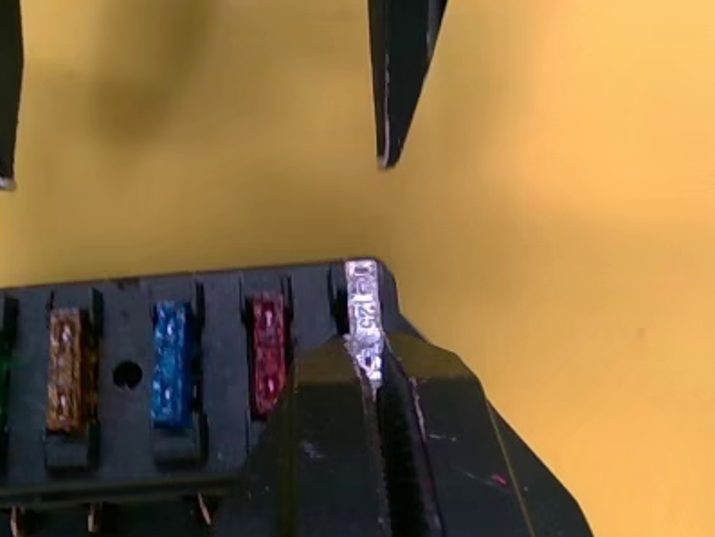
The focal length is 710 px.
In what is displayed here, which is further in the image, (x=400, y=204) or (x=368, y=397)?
(x=400, y=204)

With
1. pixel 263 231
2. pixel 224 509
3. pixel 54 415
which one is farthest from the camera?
pixel 263 231

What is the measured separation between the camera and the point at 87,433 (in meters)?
0.103

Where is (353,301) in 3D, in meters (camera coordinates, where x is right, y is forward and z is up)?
(-0.001, 0.105, -0.005)

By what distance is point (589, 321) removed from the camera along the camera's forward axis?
14.4 centimetres

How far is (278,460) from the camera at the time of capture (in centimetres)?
6.9

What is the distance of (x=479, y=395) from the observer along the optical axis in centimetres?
7.8

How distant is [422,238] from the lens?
0.149 metres

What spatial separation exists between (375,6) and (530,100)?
51 millimetres

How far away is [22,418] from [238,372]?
0.116ft

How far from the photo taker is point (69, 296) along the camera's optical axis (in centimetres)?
11.2

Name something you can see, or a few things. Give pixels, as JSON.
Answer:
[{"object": "clear fuse", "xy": [359, 300]}]

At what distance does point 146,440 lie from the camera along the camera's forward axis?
10.7cm

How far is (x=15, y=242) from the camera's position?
0.145 meters

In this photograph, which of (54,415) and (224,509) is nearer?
(224,509)

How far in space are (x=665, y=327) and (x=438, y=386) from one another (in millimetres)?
85

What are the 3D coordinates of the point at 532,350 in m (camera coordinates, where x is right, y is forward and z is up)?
(0.034, 0.142, -0.016)

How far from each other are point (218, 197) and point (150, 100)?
3.0 cm
